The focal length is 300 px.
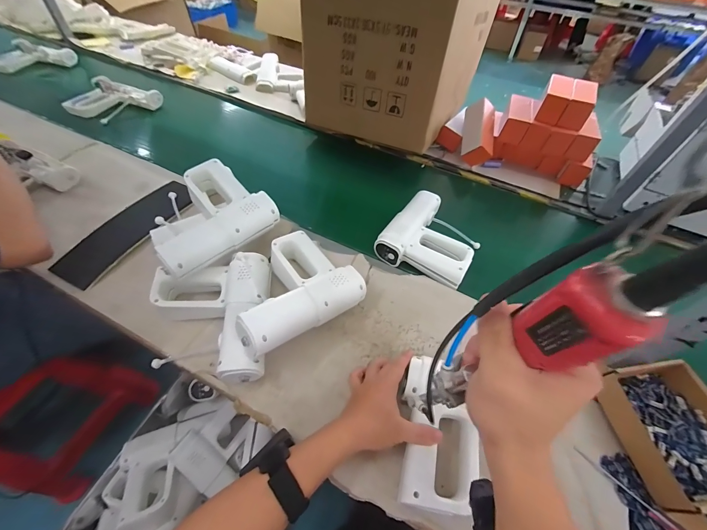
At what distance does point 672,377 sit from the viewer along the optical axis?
0.463m

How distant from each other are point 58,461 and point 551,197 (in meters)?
1.550

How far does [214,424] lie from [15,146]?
86.1cm

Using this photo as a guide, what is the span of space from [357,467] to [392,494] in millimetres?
54

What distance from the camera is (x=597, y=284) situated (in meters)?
0.139

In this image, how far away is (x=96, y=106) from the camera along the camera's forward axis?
95.1 centimetres

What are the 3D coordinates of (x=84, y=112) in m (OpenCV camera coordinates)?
(-0.853, -0.484, 0.949)

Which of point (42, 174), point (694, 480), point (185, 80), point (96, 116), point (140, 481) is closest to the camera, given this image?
point (694, 480)

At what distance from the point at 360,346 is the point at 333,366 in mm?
57

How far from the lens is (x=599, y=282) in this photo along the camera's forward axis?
0.139 meters

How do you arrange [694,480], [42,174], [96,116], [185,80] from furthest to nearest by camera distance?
[185,80] → [96,116] → [42,174] → [694,480]

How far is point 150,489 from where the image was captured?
2.044 ft

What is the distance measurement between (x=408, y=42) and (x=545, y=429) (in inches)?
29.42

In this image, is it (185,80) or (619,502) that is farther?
(185,80)

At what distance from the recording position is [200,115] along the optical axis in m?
1.368

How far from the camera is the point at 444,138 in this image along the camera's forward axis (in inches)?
34.47

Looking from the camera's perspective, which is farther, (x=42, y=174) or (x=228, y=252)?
(x=42, y=174)

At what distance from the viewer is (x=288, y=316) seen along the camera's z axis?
1.374 feet

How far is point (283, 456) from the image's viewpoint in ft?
1.116

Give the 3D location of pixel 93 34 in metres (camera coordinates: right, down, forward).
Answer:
(-1.207, -1.068, 1.389)

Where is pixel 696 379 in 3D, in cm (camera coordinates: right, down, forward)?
(50.3, 16.7, 43.9)

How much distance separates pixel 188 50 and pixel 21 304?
1.128 m

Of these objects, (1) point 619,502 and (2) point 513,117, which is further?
(2) point 513,117
